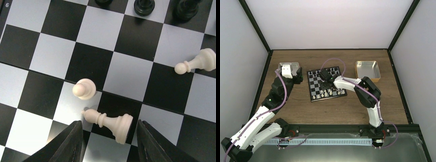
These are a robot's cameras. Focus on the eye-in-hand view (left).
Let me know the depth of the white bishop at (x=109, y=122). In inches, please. About 3.7 inches
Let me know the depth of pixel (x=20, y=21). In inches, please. About 4.4 inches
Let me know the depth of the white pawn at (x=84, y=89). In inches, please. About 3.2 inches
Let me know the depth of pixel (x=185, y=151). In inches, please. About 3.7 inches
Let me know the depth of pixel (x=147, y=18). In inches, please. About 4.1 inches
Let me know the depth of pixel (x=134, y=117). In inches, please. About 3.9 inches
